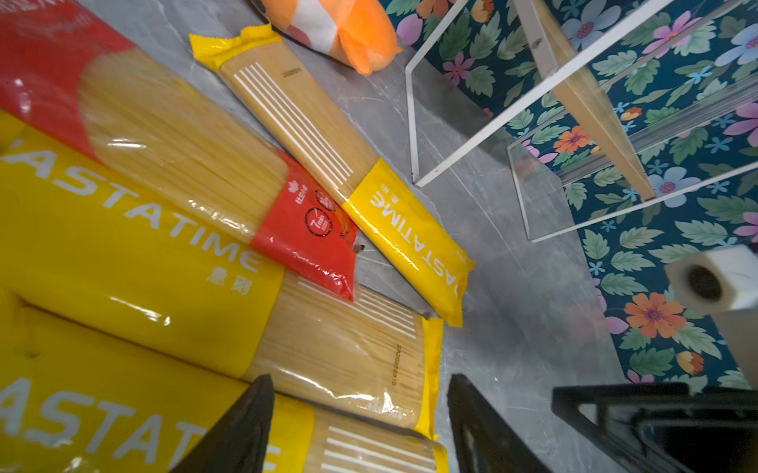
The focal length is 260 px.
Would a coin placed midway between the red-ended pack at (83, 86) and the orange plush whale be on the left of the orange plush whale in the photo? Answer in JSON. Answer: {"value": "yes"}
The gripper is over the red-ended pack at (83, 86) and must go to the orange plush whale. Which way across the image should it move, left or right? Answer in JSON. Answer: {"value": "right"}
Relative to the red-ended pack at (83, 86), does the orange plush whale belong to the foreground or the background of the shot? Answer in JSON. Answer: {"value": "the background"}
